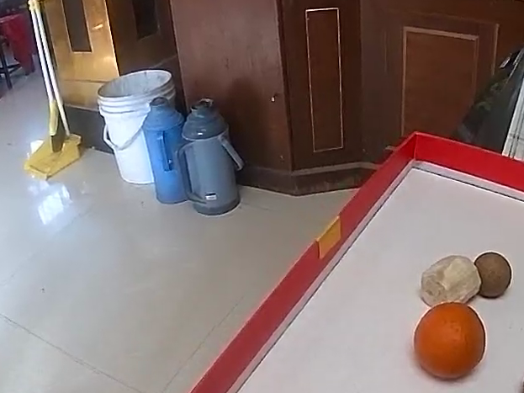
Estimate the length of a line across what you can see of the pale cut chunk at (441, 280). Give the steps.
Real size ≈ 3.2 cm
Edge pixels: (419, 282), (480, 277)
Apparent size = √((480 − 419)² + (282 − 277)²) = 61 px
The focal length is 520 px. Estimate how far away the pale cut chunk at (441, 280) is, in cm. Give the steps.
Depth = focal length × real size ÷ apparent size = 520 × 3.2 ÷ 61 = 27.3 cm
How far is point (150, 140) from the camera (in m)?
1.661
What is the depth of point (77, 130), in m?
2.169
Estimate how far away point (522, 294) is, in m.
0.276
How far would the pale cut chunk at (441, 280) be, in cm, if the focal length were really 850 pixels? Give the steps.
Depth = focal length × real size ÷ apparent size = 850 × 3.2 ÷ 61 = 44.6 cm
